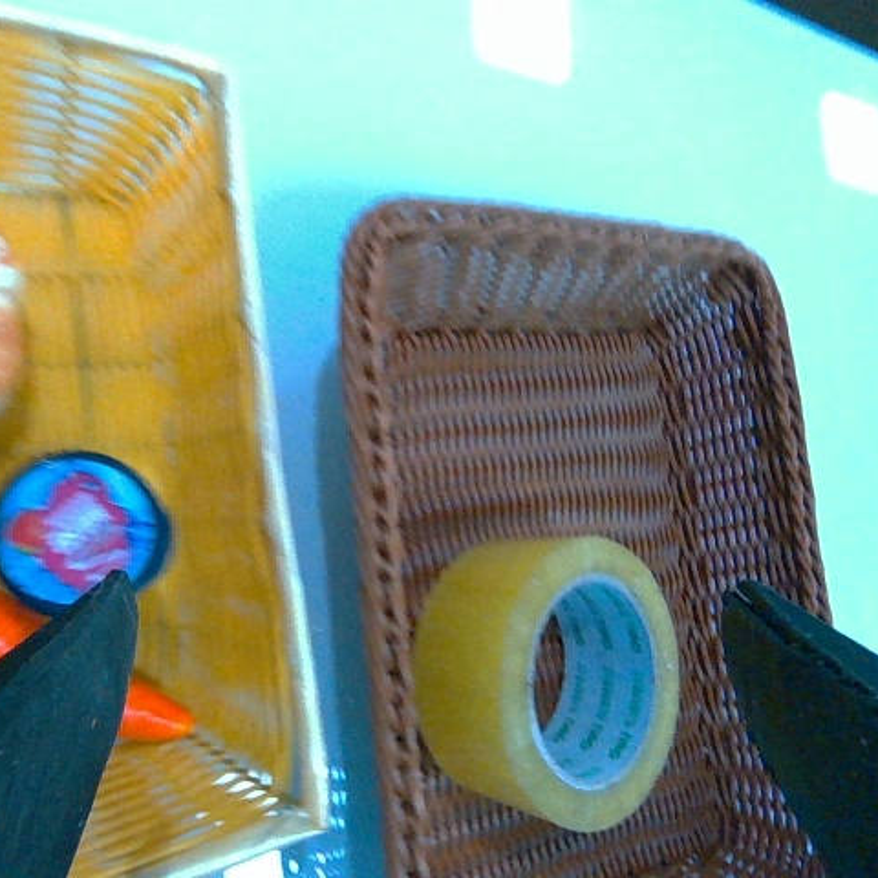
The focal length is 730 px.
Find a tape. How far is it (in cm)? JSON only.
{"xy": [549, 677], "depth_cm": 34.5}
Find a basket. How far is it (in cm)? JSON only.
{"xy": [558, 238], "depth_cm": 32.4}
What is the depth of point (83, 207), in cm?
30.3
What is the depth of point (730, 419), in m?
0.381
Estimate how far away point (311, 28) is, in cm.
37.1
